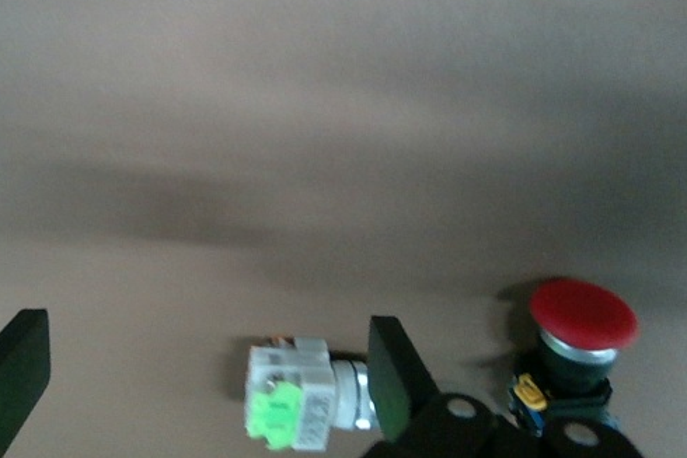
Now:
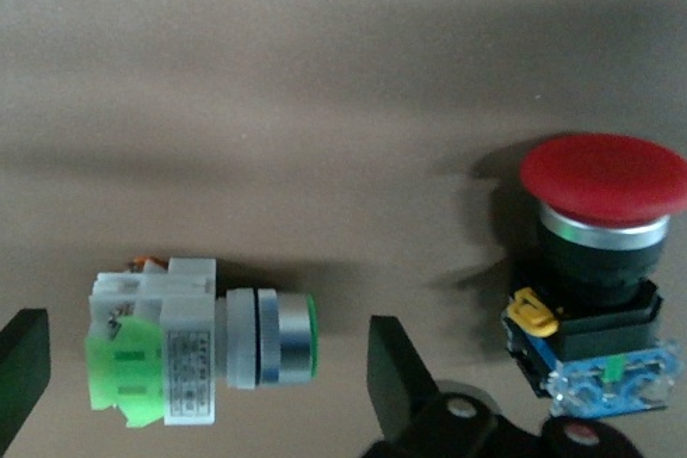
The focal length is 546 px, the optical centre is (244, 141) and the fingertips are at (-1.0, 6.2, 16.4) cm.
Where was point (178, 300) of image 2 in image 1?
[310, 371]
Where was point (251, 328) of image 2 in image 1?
[353, 390]
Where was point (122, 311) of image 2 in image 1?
[276, 377]
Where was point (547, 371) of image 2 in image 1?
[536, 429]
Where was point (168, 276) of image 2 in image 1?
[298, 352]
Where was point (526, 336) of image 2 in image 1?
[524, 406]
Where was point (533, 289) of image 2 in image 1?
[531, 375]
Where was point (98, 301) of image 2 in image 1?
[259, 369]
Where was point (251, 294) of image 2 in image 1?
[350, 366]
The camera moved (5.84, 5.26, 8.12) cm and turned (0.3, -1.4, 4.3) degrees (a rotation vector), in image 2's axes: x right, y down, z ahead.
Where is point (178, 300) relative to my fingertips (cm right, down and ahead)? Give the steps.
Same point in image 1: (310, 371)
Lens distortion: small
Without the rotation = (310, 371) rotated by (-0.3, 1.4, -4.3) degrees = (341, 369)
Parallax in x = 341 − 178 = 163 px
Pixels from centre = 341 − 244 = 97 px
Depth = (focal length × move right − pixels from centre × move ahead) ÷ parallax = (546 × 5.84 − 97 × 8.12) ÷ 163 = (3188.64 − 787.64) ÷ 163 = 2401 ÷ 163 = 14.7 cm
Right of the camera = (x − centre x) × depth ÷ focal length = (178 − 244) × 14.7 ÷ 546 = -1.8 cm
Down from the camera = (y − centre y) × depth ÷ focal length = (300 − 141) × 14.7 ÷ 546 = 4.3 cm
From the fingertips = (right, down, depth) − fingertips = (-1.8, 4.3, 14.7) − (-1.0, 6.2, 16.4) = (-0.8, -1.9, -1.7) cm
Between the fingers? no
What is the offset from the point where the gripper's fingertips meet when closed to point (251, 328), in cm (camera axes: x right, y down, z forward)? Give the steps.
Same point in image 1: (353, 390)
Lens distortion: small
Without the rotation = (353, 390) rotated by (-0.3, 1.4, -4.3) degrees = (386, 385)
Parallax in x = 386 − 251 = 135 px
Pixels from centre = 386 − 244 = 142 px
Depth = (focal length × move right − pixels from centre × move ahead) ÷ parallax = (546 × 5.84 − 142 × 8.12) ÷ 135 = (3188.64 − 1153.04) ÷ 135 = 2035.6 ÷ 135 = 15.1 cm
Right of the camera = (x − centre x) × depth ÷ focal length = (251 − 244) × 15.1 ÷ 546 = 0.2 cm
Down from the camera = (y − centre y) × depth ÷ focal length = (328 − 141) × 15.1 ÷ 546 = 5.2 cm
From the fingertips = (right, down, depth) − fingertips = (0.2, 5.2, 15.1) − (-1.0, 6.2, 16.4) = (1.2, -1.0, -1.3) cm
Between the fingers? maybe
